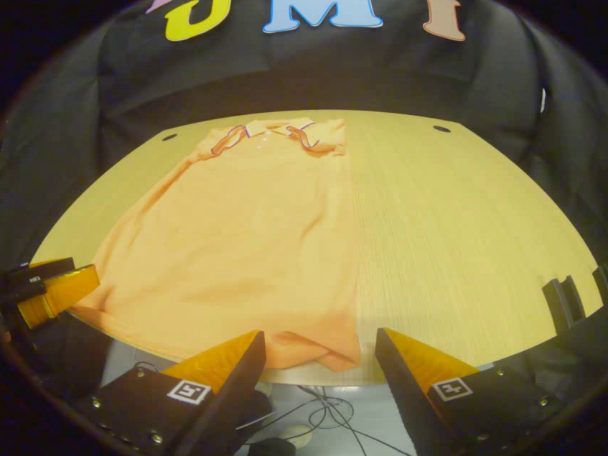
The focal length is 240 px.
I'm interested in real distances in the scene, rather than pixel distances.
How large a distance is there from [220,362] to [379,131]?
0.547 metres

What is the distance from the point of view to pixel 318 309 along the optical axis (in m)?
0.171

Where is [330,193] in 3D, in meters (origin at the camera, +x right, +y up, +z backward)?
(0.033, 0.050, -0.288)

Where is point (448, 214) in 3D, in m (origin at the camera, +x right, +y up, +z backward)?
(0.178, 0.022, -0.245)

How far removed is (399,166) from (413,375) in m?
0.338

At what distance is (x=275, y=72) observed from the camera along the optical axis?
21.66 inches

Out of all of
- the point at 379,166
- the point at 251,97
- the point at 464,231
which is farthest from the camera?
the point at 251,97

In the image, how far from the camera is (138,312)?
16.9 centimetres

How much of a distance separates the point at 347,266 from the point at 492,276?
0.512 feet

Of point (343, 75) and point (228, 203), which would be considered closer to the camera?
point (228, 203)

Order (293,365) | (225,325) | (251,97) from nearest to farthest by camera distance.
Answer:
1. (293,365)
2. (225,325)
3. (251,97)

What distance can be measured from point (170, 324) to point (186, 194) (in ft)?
0.731

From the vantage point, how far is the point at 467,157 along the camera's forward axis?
0.371 metres

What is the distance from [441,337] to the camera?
0.139 metres

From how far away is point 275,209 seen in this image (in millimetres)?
271

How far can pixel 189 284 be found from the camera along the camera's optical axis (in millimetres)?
195

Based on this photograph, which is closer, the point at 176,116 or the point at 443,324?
the point at 443,324

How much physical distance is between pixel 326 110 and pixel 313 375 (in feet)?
2.453

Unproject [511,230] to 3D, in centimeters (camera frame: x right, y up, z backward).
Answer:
(27.6, 0.1, -21.5)

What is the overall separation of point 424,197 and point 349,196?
0.334ft

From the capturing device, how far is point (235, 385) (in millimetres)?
79

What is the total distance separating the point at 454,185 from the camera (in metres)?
0.294

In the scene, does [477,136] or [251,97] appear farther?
[251,97]
